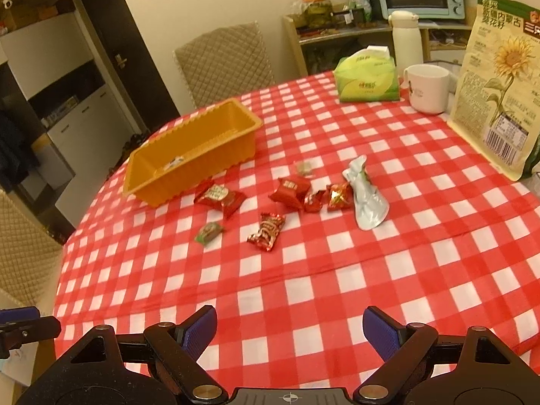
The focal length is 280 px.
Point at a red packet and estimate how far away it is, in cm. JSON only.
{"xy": [215, 196], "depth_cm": 39.9}
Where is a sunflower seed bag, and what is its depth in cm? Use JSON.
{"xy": [509, 131], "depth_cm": 29.0}
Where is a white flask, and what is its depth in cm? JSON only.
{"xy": [405, 23], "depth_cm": 44.7}
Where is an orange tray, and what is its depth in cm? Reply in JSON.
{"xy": [205, 155], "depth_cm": 44.4}
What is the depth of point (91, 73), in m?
2.113
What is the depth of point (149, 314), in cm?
32.5
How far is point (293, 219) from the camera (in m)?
0.370
